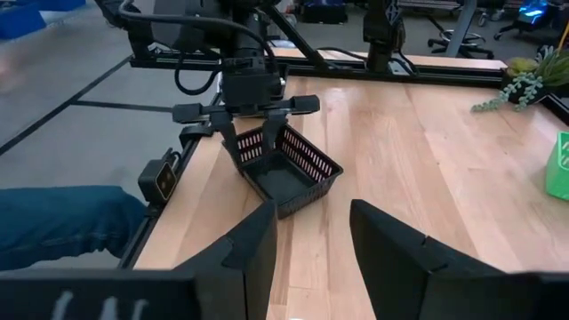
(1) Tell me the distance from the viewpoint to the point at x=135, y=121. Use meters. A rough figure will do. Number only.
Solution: 1.9
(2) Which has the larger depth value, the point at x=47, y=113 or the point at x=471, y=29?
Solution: point at x=471, y=29
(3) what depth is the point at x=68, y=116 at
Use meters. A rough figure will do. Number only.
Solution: 1.9
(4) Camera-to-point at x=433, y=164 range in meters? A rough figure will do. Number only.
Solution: 0.5
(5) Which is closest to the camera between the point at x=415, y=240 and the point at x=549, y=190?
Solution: point at x=415, y=240
